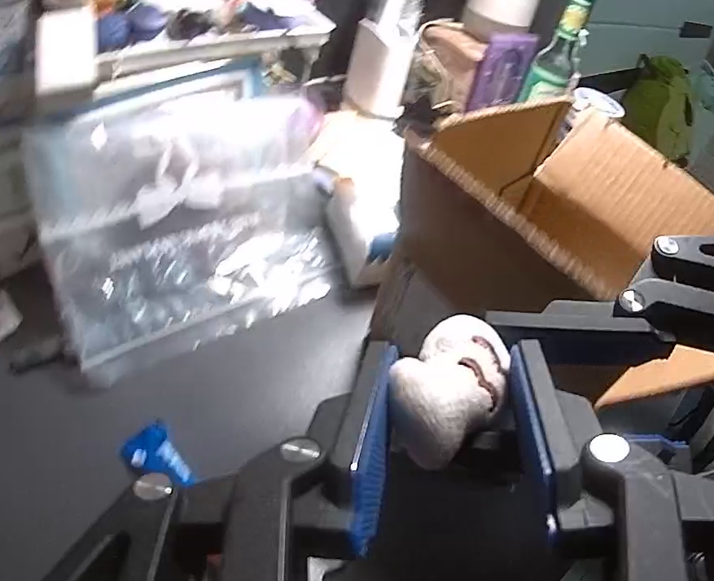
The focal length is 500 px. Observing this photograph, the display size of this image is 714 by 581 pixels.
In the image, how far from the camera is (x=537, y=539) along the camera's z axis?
0.924 ft

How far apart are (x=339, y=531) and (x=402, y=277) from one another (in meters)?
0.230

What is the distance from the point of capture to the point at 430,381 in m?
0.111

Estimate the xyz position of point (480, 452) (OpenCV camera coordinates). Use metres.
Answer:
(0.027, 0.039, 0.110)

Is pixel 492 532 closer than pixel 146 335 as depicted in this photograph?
Yes

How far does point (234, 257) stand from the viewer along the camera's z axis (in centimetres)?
36.9

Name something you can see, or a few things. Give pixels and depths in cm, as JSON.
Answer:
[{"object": "small cream plush toy", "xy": [456, 396], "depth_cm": 10.8}, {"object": "open cardboard box", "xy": [578, 196], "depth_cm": 33.3}, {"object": "dark counter", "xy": [146, 408], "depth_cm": 30.5}]

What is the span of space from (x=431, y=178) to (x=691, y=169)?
1.235 metres

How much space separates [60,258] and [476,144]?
27.6 centimetres

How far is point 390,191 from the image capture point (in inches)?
15.40

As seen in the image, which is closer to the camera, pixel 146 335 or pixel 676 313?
pixel 676 313

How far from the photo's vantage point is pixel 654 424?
1.137ft

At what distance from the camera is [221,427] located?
30.8 centimetres

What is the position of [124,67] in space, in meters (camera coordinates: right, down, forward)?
(-0.167, -0.144, 0.293)

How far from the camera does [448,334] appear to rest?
12.5 centimetres

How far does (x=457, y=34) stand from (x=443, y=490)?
52.7cm

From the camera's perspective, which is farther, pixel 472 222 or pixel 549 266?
pixel 472 222

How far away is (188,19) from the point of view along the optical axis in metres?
0.318
